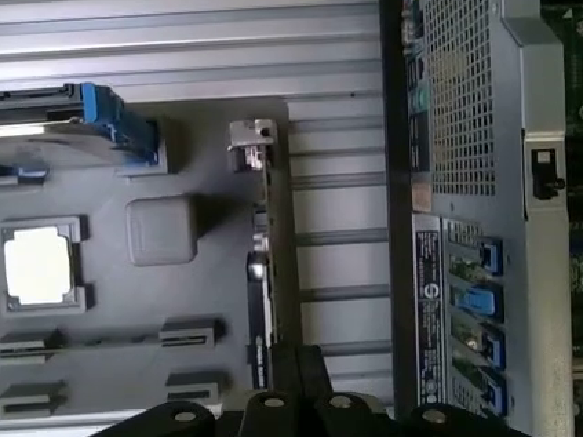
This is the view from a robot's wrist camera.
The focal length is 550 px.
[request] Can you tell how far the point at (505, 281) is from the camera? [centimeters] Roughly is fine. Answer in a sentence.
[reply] From the viewpoint of this photo, the point at (505, 281) is 24 centimeters away.
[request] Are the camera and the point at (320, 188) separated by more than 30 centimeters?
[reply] yes
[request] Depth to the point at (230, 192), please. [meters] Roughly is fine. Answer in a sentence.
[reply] The point at (230, 192) lies at roughly 0.37 meters from the camera.
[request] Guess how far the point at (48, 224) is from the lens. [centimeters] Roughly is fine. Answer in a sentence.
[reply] Seen from the camera, the point at (48, 224) lies at a depth of 35 centimeters.
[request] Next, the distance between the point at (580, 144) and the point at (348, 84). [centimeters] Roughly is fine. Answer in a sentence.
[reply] Measured in 3D, the distance from the point at (580, 144) to the point at (348, 84) is 16 centimeters.
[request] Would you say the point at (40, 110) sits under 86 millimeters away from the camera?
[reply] no
